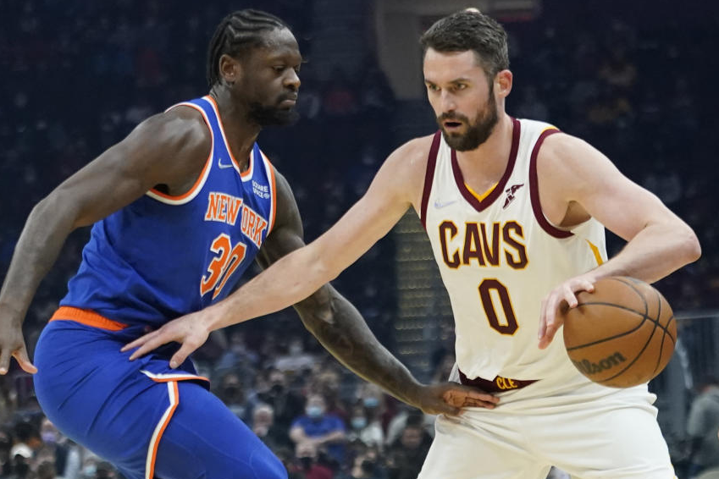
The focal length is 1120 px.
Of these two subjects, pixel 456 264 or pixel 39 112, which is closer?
pixel 456 264

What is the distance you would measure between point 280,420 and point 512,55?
9598mm

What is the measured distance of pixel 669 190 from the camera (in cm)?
1585

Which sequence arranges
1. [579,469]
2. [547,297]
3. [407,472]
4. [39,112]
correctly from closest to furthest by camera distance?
[547,297] < [579,469] < [407,472] < [39,112]

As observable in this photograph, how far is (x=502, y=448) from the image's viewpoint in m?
3.80

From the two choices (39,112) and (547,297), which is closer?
(547,297)

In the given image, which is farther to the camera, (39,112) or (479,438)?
(39,112)

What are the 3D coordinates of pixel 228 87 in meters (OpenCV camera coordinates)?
(-0.50, -0.58, 4.23)

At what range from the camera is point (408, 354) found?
13.9m

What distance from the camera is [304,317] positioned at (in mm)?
4612

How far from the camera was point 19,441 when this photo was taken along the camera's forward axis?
999 cm

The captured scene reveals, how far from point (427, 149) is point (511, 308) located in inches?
24.4

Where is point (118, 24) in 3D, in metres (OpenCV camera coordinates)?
(-4.20, -3.75, 19.51)

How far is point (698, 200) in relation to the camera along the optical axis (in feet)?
51.3

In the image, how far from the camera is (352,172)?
1665 centimetres

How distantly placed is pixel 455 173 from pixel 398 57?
15.3m

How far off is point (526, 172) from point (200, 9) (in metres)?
16.7

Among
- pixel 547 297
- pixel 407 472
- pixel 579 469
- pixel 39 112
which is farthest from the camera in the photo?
pixel 39 112

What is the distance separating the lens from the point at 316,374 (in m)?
11.6

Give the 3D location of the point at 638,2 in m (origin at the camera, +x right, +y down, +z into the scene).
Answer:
(4.64, -3.95, 18.68)

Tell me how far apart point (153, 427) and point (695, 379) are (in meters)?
7.84

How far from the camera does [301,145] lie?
684 inches

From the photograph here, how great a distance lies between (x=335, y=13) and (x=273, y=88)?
606 inches
